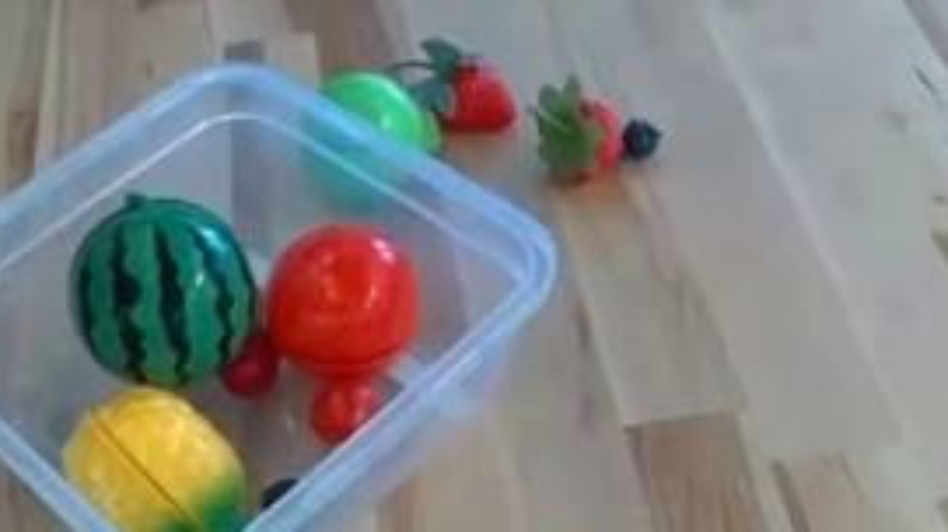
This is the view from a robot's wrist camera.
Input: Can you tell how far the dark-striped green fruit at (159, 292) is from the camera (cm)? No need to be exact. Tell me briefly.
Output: The range from the camera to the dark-striped green fruit at (159, 292) is 37 cm.
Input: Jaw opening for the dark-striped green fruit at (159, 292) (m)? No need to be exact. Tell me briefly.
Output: The dark-striped green fruit at (159, 292) has a width of 0.06 m.
